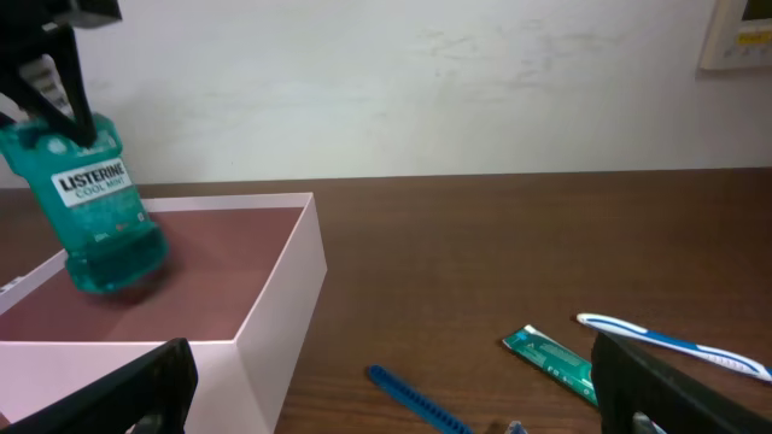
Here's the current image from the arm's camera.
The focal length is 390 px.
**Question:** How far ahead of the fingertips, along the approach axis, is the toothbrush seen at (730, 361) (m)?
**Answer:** Approx. 0.138 m.

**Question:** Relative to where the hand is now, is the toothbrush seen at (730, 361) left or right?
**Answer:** Right.

